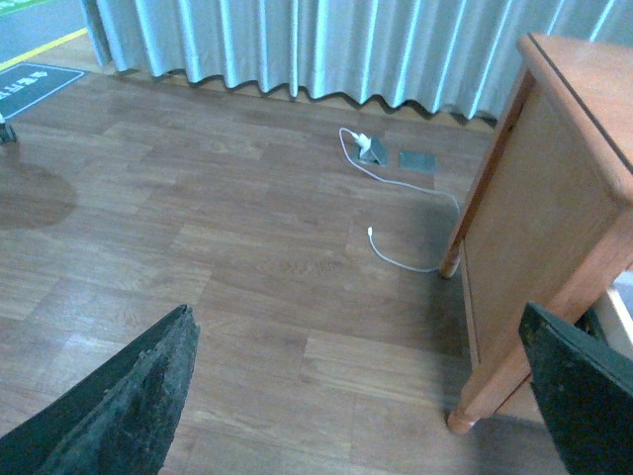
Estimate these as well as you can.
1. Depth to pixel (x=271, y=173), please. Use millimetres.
1210 mm.
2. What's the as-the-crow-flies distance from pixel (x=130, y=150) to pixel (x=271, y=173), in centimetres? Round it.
46 cm.
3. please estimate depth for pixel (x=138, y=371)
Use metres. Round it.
0.07 m.
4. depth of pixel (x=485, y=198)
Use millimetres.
737 mm.
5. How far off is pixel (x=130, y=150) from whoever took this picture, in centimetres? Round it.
125 cm.
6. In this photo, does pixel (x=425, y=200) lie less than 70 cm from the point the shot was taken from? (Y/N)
N.
